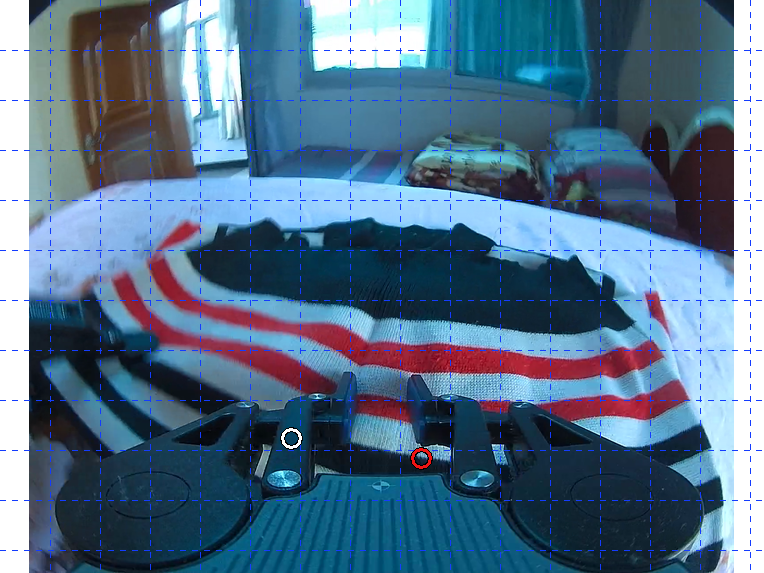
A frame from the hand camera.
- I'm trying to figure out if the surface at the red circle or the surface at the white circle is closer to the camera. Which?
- the surface at the white circle
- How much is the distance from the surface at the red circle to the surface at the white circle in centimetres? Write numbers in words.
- seven centimetres
